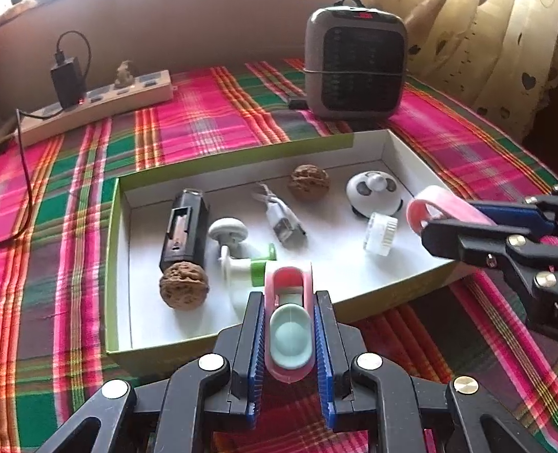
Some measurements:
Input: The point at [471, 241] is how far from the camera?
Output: 11.3 centimetres.
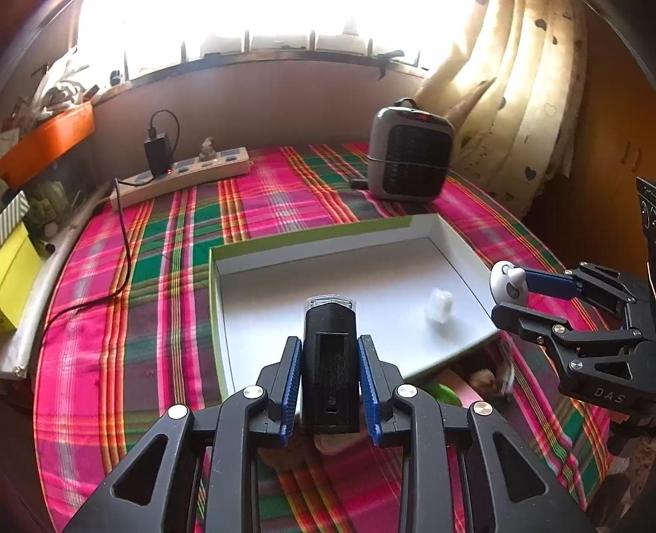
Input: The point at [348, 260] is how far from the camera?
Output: 24.7 centimetres.
